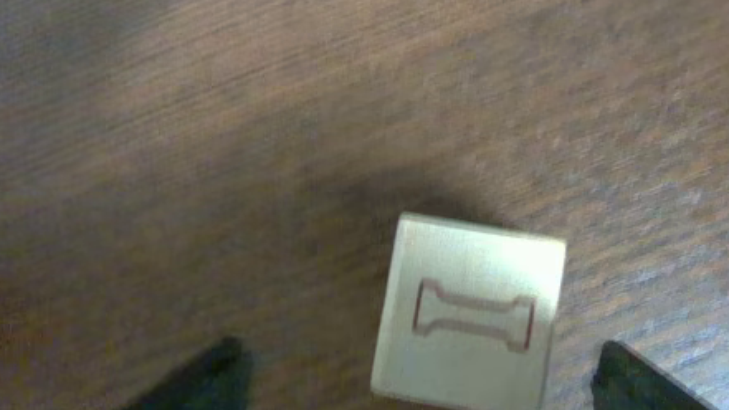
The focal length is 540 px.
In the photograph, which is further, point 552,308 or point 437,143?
point 437,143

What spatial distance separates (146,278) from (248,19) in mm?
69

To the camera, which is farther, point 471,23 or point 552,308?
point 471,23

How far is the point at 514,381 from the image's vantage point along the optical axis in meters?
0.090

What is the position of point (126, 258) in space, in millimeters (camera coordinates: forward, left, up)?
(135, 57, -13)

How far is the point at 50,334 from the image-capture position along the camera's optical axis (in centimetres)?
13.6

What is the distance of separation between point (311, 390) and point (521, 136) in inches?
3.01

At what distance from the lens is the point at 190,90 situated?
138 mm

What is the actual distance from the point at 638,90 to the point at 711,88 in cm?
1.8

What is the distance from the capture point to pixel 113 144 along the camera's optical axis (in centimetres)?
13.9

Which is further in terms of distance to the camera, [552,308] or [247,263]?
[247,263]

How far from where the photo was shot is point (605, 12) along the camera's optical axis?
0.412 ft

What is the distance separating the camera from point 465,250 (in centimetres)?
9.3

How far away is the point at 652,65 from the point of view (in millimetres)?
123

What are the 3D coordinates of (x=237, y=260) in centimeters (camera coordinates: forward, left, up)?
(13.2, 3.0, -1.3)

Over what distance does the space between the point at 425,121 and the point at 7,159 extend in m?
0.105

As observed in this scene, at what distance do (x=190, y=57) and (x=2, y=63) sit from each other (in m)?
0.050

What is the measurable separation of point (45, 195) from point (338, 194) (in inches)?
2.87

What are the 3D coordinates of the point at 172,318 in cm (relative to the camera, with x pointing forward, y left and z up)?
(13.2, 4.4, -2.6)

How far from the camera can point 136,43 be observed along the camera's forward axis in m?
0.141

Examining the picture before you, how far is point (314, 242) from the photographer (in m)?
0.129
